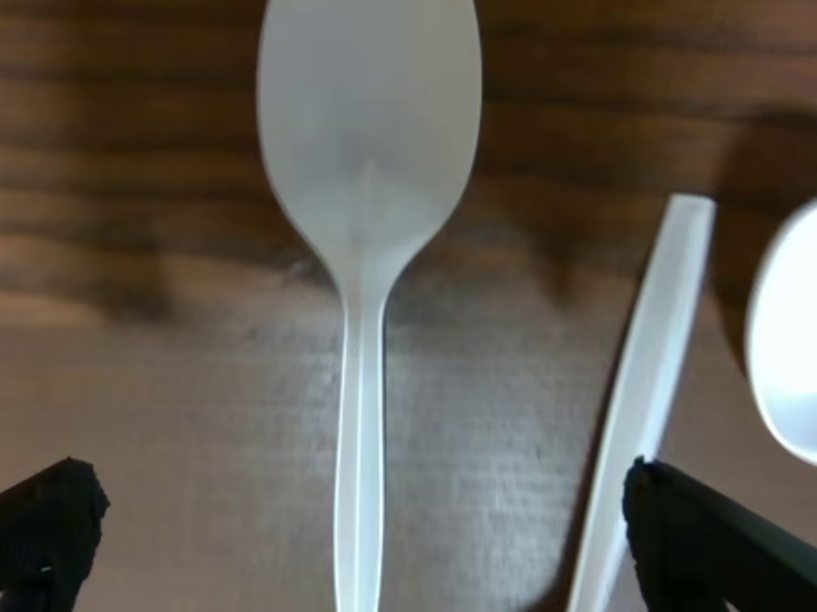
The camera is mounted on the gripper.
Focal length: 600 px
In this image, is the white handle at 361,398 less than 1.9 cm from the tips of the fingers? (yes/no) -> no
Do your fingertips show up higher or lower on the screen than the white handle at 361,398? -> lower
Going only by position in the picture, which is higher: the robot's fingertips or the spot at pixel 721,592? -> the robot's fingertips
